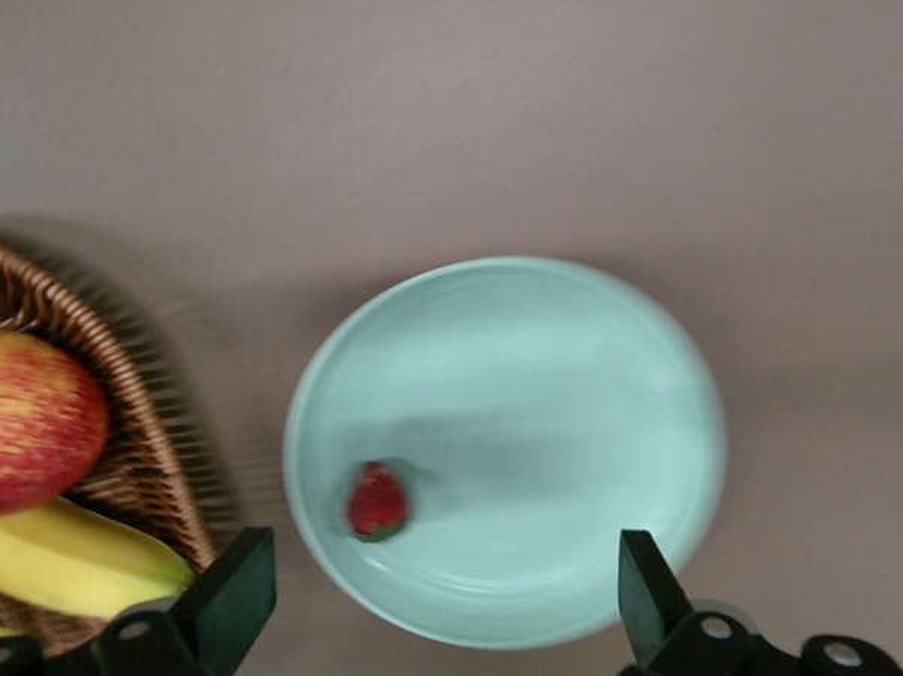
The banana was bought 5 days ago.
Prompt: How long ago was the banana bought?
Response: 5 days ago

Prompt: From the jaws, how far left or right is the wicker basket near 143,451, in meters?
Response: It's 0.147 m to the left.

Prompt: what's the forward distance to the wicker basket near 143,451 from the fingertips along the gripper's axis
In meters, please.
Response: About 0.101 m along the axis.

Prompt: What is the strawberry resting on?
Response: The strawberry is resting on a light green plate.

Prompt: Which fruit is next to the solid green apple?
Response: The apple is red with yellow streaks rather than solid green, and it is next to a banana.

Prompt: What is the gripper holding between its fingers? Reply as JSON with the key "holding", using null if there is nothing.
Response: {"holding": null}

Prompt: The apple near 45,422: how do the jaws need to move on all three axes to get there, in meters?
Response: Travel 0.159 m to the left, 0.018 m up and 0.059 m forward.

